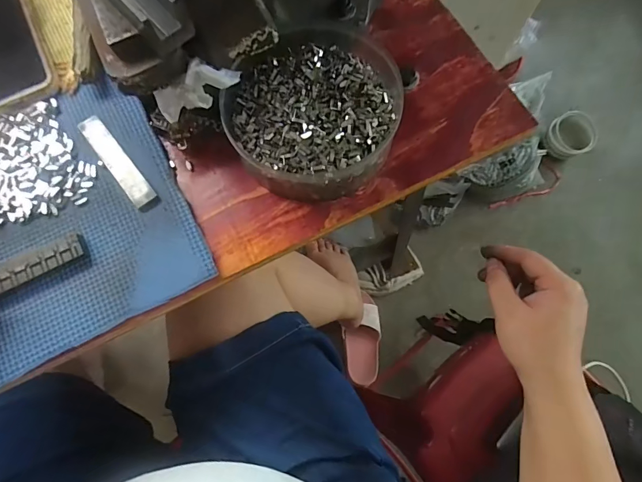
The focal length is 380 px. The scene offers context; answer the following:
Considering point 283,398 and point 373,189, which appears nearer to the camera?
point 373,189

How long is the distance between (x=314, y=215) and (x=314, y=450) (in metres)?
0.218

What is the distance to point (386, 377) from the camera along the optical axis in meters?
0.829

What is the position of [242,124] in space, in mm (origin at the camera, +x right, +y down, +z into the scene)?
(-63, -94, 308)

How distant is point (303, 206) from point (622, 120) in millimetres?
1291

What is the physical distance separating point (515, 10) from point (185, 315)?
0.756 m

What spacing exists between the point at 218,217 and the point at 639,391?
126.1 cm

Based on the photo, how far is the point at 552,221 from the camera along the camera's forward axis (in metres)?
1.140

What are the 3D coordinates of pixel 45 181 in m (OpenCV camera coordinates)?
(-0.222, -0.048, 0.307)

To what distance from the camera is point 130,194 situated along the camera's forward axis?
30.0 centimetres

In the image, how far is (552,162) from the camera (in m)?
1.121

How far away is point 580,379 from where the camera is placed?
287 mm

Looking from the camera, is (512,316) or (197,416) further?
(197,416)

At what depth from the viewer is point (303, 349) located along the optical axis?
1.331 ft

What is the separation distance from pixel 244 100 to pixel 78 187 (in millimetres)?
151

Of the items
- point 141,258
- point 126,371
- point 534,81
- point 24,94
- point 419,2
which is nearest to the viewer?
point 141,258

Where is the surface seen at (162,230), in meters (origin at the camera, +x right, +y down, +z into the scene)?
(-0.123, -0.008, 0.296)

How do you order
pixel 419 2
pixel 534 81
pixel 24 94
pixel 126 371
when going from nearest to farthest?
pixel 24 94
pixel 419 2
pixel 534 81
pixel 126 371

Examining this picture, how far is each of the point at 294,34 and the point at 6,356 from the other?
33.3cm

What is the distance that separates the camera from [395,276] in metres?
1.015

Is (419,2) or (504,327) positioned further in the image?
(419,2)

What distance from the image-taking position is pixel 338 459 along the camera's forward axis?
0.355m

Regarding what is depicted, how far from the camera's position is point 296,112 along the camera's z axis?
0.951 feet
